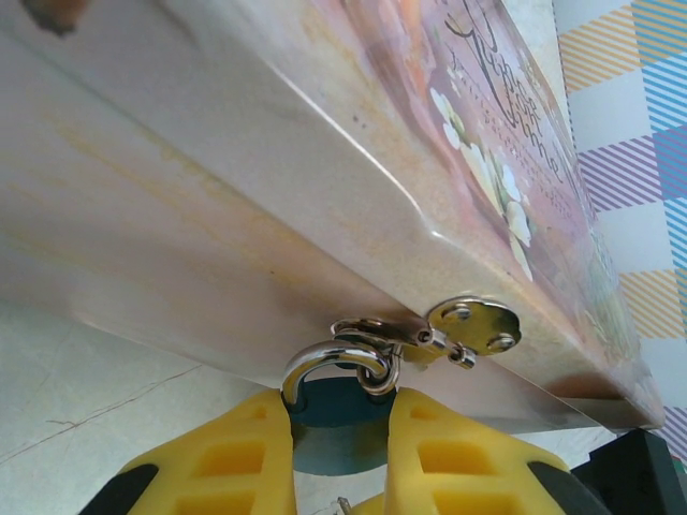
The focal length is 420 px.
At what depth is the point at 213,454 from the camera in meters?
0.07

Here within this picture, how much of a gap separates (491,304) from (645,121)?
2.091 ft

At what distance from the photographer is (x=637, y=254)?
0.55 metres

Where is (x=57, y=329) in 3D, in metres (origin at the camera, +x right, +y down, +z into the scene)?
(-0.085, 0.022, 0.127)

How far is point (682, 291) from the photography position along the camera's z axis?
0.52 m

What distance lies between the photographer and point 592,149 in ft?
1.93

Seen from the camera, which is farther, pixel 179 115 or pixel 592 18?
pixel 592 18

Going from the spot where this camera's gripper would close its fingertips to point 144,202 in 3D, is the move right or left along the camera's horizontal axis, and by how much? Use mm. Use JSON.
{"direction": "left", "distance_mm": 27}

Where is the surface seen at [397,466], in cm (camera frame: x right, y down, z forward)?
(0.9, 3.1, 6.2)

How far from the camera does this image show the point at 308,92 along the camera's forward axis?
0.04m

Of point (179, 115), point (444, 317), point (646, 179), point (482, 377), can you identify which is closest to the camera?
point (179, 115)

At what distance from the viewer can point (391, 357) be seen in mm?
82

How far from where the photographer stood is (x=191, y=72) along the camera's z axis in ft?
0.13

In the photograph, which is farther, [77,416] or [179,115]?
[77,416]

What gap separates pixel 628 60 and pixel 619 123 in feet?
0.27

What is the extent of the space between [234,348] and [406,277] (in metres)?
0.06

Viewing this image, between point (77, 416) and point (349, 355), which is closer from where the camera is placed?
point (349, 355)

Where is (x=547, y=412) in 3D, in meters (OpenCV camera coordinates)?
(0.067, 0.049, 0.132)

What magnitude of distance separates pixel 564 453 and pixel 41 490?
42.5 centimetres

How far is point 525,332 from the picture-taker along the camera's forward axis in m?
0.08

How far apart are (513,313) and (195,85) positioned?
0.06m

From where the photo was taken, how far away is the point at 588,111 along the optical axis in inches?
23.16

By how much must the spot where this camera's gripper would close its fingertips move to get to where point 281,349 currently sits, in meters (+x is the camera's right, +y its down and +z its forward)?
(-0.014, -0.013, 0.009)

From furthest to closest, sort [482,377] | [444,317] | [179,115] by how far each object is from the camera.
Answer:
[482,377] → [444,317] → [179,115]

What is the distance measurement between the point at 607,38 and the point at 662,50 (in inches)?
2.78

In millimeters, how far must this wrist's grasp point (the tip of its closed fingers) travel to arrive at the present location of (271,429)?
24

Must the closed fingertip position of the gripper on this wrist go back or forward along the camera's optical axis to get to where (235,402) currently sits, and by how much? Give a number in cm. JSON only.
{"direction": "forward", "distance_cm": 7.3}
